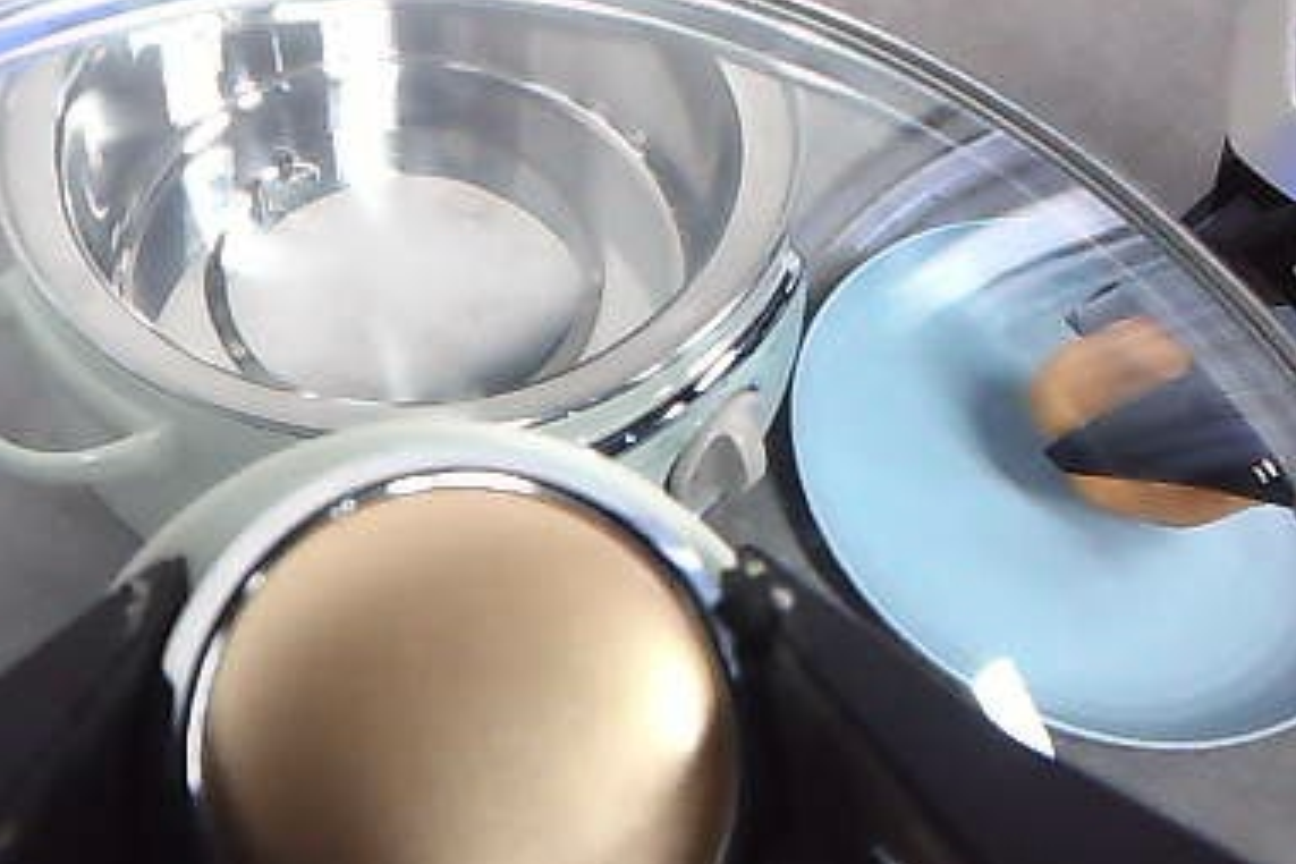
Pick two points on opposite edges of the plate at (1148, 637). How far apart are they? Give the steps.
Real size ≈ 19.3 cm
Edges: (861, 269), (1231, 740)
Size in pixels = √((1231 − 861)² + (740 − 269)²) = 599 px
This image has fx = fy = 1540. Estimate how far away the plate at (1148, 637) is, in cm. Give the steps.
Distance from the camera = focal length × real size / size in pixels = 1540 × 19.3 / 599 = 49.6 cm
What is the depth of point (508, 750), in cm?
10.5
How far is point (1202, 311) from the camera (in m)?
0.17
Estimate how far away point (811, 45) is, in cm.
17.7
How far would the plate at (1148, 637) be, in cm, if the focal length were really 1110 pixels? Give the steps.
Distance from the camera = focal length × real size / size in pixels = 1110 × 19.3 / 599 = 35.8 cm
